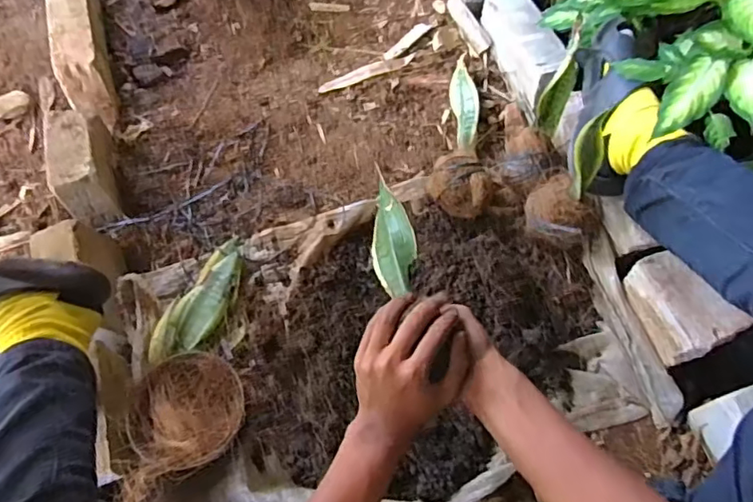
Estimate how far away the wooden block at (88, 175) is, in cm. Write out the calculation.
Edges: (75, 110), (92, 226)
Real size ≈ 20.2 cm
Apparent size = √((92 − 75)² + (226 − 110)²) = 117 px
Focal length ≈ 560 px
Distance = focal length × real size / apparent size = 560 × 20.2 / 117 = 96.7 cm
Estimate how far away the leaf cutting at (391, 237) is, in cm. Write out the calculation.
Edges: (382, 176), (396, 298)
Real size ≈ 14.5 cm
Apparent size = √((396 − 382)² + (298 − 176)²) = 123 px
Distance = focal length × real size / apparent size = 560 × 14.5 / 123 = 66.0 cm
